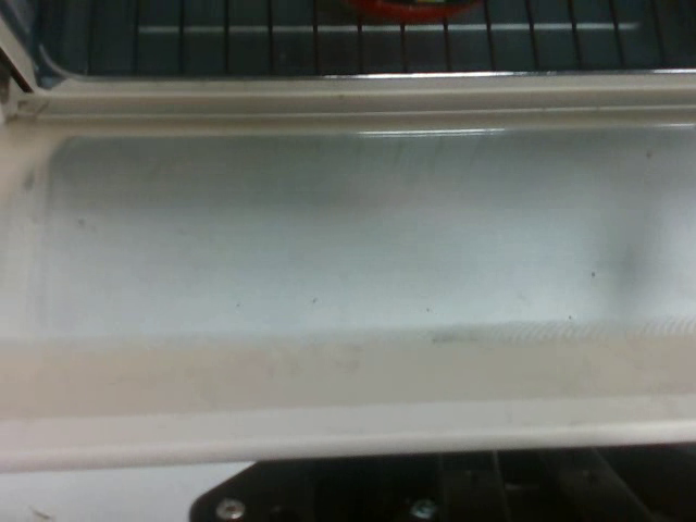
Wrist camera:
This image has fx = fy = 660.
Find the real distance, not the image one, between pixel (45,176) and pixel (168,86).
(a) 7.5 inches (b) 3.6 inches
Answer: (b)
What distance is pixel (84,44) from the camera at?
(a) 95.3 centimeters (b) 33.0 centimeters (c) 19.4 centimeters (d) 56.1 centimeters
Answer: (b)
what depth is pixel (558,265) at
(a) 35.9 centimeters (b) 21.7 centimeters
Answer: (a)
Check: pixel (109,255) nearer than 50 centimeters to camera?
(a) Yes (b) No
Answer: (a)
